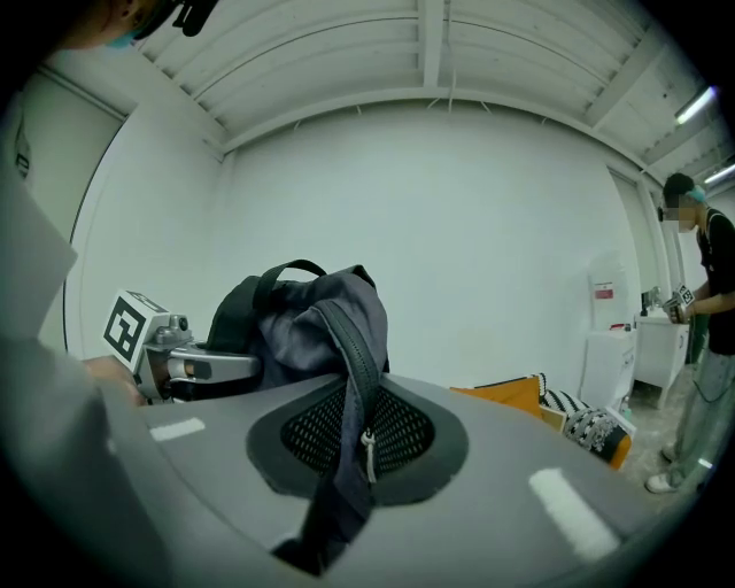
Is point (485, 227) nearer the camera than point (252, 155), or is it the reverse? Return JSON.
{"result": "point (485, 227)"}
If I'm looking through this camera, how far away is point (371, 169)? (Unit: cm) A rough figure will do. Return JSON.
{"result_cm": 114}
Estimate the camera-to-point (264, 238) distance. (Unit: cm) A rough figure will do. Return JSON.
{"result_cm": 122}
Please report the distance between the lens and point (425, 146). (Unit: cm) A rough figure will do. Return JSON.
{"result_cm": 110}
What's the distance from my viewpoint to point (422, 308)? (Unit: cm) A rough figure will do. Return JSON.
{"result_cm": 103}
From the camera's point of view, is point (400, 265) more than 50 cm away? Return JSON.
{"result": true}
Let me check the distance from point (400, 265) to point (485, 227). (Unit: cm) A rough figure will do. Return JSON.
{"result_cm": 65}
